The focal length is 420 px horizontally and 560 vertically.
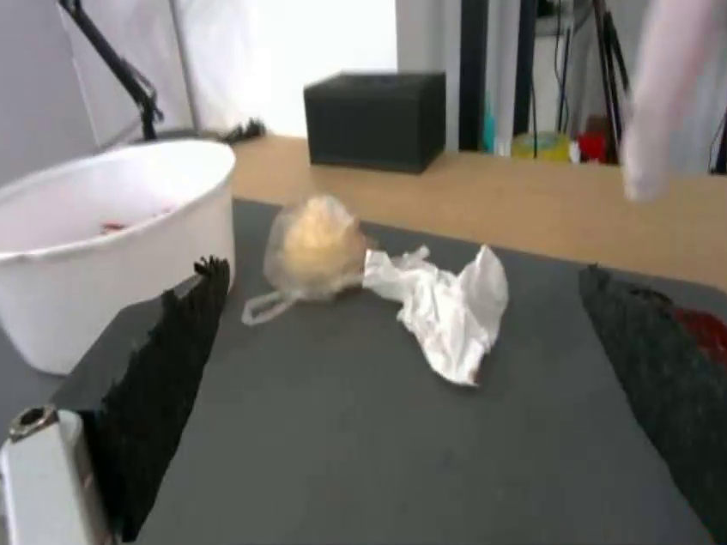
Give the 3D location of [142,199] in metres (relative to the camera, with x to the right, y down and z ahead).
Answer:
(-0.252, -0.062, 0.476)

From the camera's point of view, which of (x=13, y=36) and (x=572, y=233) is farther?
(x=13, y=36)

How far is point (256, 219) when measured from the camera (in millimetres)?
557

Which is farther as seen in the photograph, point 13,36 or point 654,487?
point 13,36

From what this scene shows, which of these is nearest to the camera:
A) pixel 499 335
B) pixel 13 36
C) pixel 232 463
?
pixel 232 463

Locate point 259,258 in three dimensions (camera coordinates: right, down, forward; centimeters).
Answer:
(-11.7, -1.1, 47.3)

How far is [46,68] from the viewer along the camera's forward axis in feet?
3.446

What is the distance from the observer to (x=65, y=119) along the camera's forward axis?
3.608ft

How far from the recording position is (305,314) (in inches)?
15.10

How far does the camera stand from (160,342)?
8.9 cm

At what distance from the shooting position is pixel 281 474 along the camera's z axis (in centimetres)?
26.1

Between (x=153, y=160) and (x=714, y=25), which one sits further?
(x=153, y=160)

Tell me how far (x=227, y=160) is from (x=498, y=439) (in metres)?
0.310

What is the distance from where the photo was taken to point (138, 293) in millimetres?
313

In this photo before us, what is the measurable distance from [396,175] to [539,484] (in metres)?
0.453

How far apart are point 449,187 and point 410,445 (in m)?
0.372

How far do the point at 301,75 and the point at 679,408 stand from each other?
0.820 m

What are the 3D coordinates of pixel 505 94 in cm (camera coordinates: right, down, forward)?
(42.9, -40.0, 124.9)

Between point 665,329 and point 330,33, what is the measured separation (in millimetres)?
760

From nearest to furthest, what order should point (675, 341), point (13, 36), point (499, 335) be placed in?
1. point (675, 341)
2. point (499, 335)
3. point (13, 36)

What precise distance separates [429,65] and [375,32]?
0.152 metres

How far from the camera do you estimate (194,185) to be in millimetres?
465

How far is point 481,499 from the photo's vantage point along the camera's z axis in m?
0.234
